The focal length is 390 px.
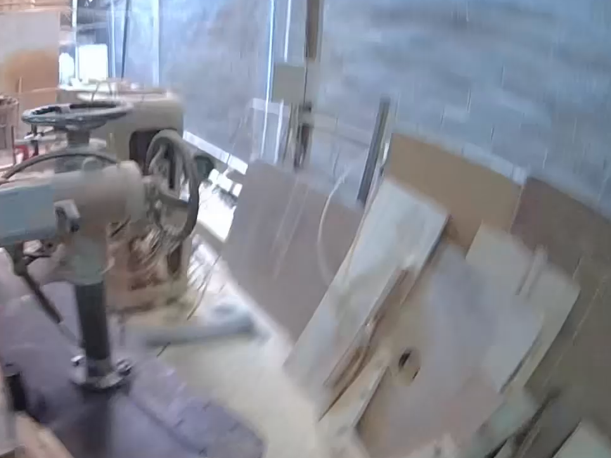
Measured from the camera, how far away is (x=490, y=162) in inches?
87.78

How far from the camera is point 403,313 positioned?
4.966 feet

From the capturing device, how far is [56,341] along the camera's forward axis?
82.8 cm

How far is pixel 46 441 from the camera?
1.769 feet

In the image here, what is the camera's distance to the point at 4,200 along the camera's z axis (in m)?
0.380

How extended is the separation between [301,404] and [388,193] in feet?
3.260

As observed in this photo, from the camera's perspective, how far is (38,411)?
60.8cm

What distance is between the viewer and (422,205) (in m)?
1.584

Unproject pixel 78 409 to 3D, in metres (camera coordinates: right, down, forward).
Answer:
(-0.469, 0.392, 0.669)

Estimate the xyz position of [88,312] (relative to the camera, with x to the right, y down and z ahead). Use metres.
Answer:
(-0.448, 0.172, 0.711)

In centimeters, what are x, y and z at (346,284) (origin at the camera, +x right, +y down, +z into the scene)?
(18.8, 24.0, 172.3)

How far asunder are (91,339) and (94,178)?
0.413m

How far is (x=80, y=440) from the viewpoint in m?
0.595

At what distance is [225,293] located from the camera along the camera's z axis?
2.318 meters
